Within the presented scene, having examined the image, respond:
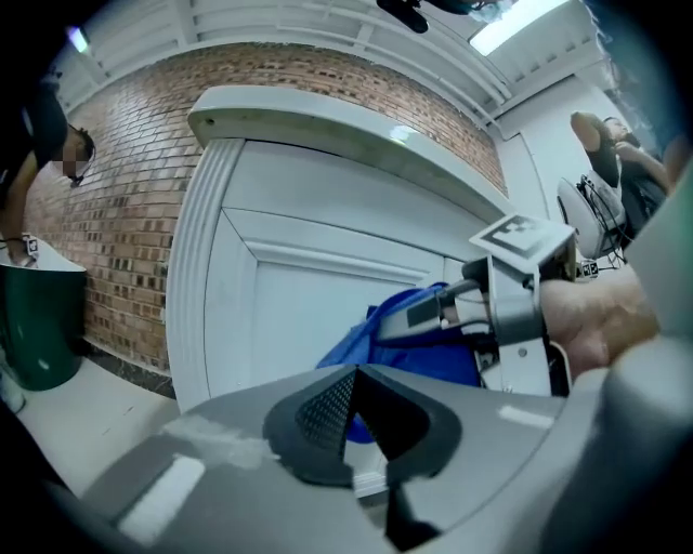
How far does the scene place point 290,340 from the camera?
0.520 feet

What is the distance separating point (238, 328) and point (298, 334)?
0.06 metres

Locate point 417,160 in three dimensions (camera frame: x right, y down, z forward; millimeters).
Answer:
(78, -143, 160)

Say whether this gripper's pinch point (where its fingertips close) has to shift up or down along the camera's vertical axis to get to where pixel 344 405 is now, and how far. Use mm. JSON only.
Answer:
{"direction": "down", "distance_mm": 26}

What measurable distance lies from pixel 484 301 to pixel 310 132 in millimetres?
224

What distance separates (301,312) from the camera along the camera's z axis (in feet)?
0.53

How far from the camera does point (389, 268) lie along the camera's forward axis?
19.0cm

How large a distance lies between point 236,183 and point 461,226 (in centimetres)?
31.5

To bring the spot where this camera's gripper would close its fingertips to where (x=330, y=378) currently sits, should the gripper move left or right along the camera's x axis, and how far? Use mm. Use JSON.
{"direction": "left", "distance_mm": 20}

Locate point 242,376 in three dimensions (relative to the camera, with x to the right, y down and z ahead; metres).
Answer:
(-0.115, 0.100, 0.138)

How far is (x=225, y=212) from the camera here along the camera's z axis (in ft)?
0.44

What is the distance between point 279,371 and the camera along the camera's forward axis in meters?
0.15

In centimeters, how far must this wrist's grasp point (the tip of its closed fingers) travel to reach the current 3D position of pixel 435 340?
5.7

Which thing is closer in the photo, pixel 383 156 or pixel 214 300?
pixel 214 300

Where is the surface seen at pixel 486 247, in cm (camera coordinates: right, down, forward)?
(10.3, -2.6, 10.3)

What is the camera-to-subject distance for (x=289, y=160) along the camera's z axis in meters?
0.15

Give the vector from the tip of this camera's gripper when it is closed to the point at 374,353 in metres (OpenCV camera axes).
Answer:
(0.014, 0.017, 0.040)

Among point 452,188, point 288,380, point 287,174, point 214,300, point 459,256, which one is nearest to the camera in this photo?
point 288,380

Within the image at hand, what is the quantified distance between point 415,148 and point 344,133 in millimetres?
81

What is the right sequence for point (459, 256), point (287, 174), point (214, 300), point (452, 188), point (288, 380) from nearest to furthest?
point (288, 380), point (214, 300), point (287, 174), point (452, 188), point (459, 256)

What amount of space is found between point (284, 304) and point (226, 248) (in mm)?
80

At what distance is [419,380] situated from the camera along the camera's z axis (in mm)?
79

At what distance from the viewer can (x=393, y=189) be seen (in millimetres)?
190

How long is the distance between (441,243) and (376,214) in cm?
10.7

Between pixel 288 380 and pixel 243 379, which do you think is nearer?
pixel 288 380

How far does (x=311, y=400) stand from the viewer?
61 millimetres
